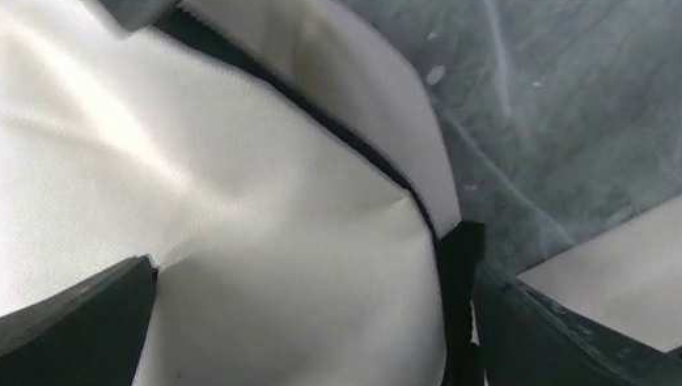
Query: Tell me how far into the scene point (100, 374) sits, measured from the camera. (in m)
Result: The camera is 0.111 m from point (100, 374).
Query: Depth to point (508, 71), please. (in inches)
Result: Point (508, 71) sits about 8.5 in away.
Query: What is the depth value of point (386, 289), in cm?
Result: Maybe 15.2 cm.
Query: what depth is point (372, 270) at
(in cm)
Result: About 15.2 cm.
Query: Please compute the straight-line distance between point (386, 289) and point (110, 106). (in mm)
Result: Just about 92 mm.
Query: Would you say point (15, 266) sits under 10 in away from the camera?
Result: Yes
